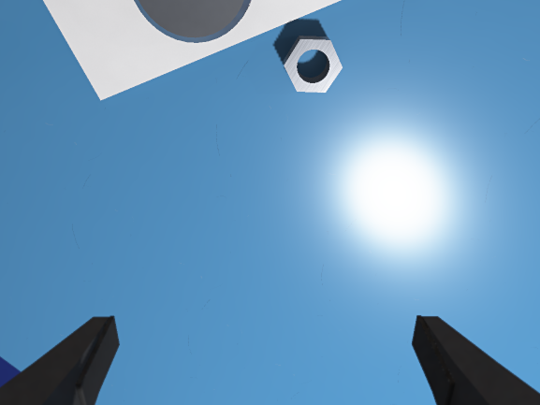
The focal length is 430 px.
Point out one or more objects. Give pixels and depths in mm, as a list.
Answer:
- nut (319, 79): 331 mm

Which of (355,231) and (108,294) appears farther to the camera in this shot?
(108,294)

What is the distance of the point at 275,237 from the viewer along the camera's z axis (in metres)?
0.42

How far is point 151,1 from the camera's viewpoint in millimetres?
285

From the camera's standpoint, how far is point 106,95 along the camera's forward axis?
1.149 ft

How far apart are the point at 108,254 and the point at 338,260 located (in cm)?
23.2

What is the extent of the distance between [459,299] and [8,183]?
463 millimetres

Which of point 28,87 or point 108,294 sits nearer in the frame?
point 28,87

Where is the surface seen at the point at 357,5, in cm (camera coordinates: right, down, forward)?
(6.6, -14.8, 32.0)

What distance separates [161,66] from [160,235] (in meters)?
0.16

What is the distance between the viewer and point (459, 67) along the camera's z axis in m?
0.34

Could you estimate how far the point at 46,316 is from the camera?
1.535ft

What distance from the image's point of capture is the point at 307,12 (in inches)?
12.61

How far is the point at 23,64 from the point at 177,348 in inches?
12.99

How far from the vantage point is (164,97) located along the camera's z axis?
35.3cm

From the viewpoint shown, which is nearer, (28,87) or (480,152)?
(28,87)

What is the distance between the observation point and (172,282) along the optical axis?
1.461 feet

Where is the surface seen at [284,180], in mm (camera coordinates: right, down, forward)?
(14, -20, 389)
